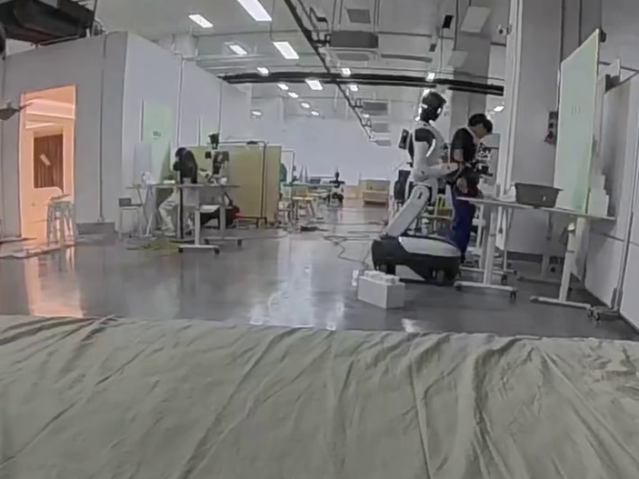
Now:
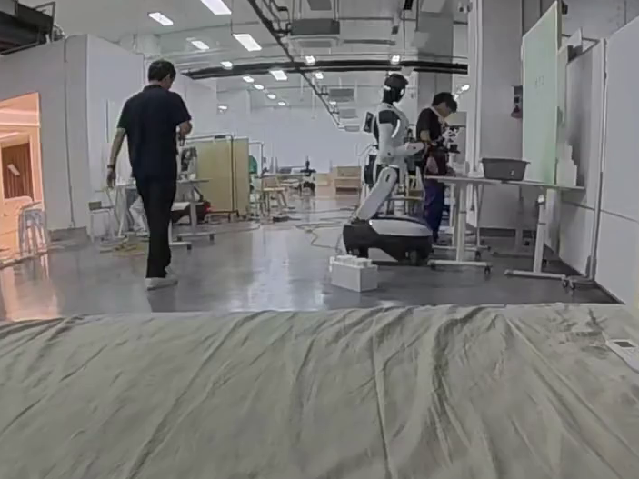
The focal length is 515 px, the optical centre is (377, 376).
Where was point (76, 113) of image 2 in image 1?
[112, 108]
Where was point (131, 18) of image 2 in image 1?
[171, 18]
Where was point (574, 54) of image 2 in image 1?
[611, 84]
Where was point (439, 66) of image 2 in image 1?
[474, 86]
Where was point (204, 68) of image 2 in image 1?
[240, 73]
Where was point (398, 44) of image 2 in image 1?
[435, 62]
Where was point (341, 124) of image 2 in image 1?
[373, 138]
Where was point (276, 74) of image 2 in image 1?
[312, 83]
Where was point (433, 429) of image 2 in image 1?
[476, 464]
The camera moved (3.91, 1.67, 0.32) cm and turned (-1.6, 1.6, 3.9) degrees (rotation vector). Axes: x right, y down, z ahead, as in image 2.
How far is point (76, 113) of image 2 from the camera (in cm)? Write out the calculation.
Same point in image 1: (112, 108)
Lens distortion: too large to triangulate
Depth by eye: about 561.3 cm
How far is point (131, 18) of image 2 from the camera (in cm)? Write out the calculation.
Same point in image 1: (171, 18)
Lens distortion: too large to triangulate
Depth by eye: about 593.1 cm
